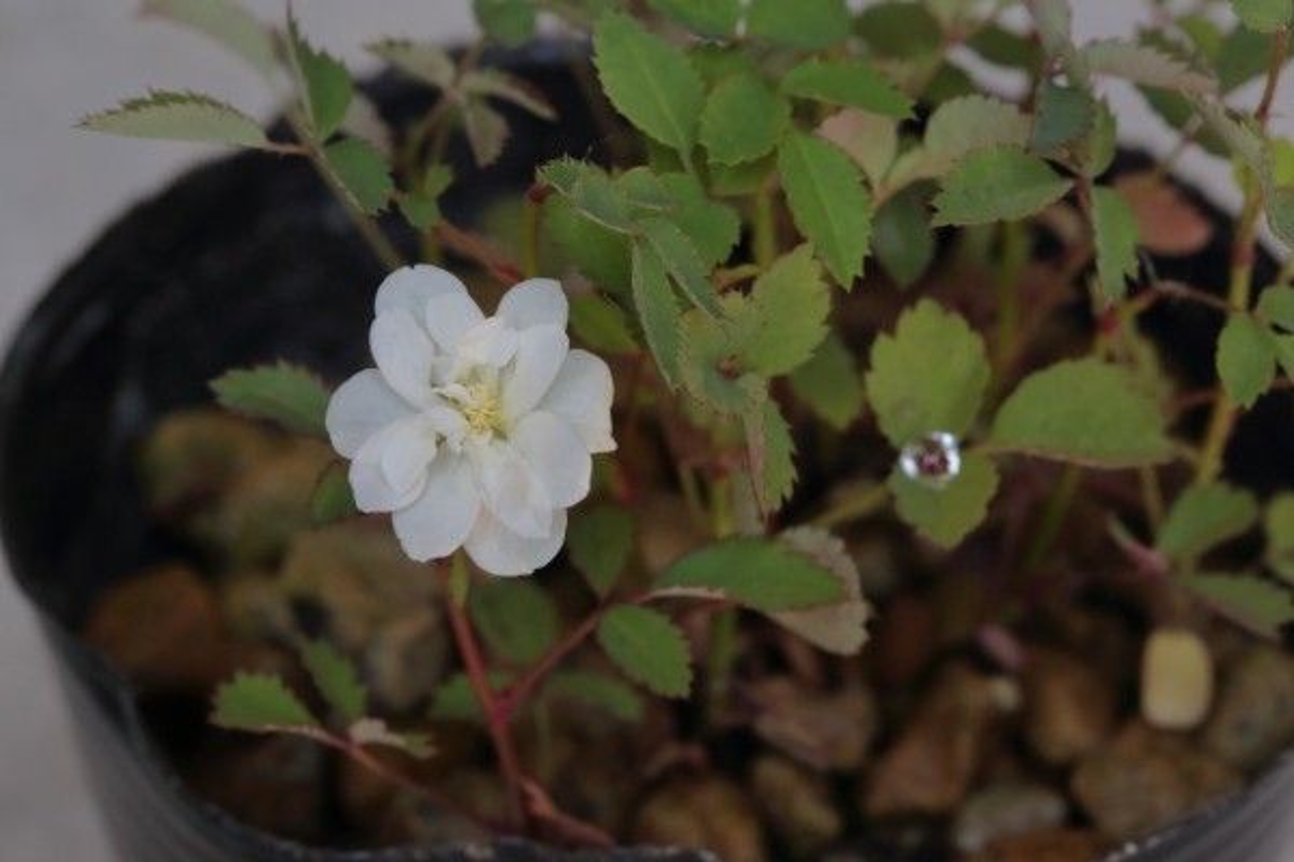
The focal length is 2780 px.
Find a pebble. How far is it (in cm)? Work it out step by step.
Position in the image: (1148, 781)
Edge pixels: (1075, 794), (1234, 770)
Apparent size = √((1234 - 1075)² + (794 - 770)²) = 161 px
True size ≈ 1.6 cm
Depth = focal length · true size / apparent size = 2780 · 1.6 / 161 = 27.6 cm
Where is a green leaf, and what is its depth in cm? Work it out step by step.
Position in the image: (180, 121)
Edge pixels: (87, 117), (259, 126)
Apparent size = √((259 - 87)² + (126 - 117)²) = 172 px
True size ≈ 1.4 cm
Depth = focal length · true size / apparent size = 2780 · 1.4 / 172 = 22.6 cm
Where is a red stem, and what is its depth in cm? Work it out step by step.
Position in the image: (488, 705)
Edge pixels: (443, 567), (525, 824)
Apparent size = √((525 - 443)² + (824 - 567)²) = 270 px
True size ≈ 2.3 cm
Depth = focal length · true size / apparent size = 2780 · 2.3 / 270 = 23.7 cm
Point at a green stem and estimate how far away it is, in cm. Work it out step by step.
Position in the image: (1239, 281)
Edge pixels: (1208, 479), (1282, 31)
Apparent size = √((1282 - 1208)² + (479 - 31)²) = 454 px
True size ≈ 4.3 cm
Depth = focal length · true size / apparent size = 2780 · 4.3 / 454 = 26.3 cm
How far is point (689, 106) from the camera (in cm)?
22.8
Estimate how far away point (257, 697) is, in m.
0.238
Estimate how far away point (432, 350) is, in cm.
21.0
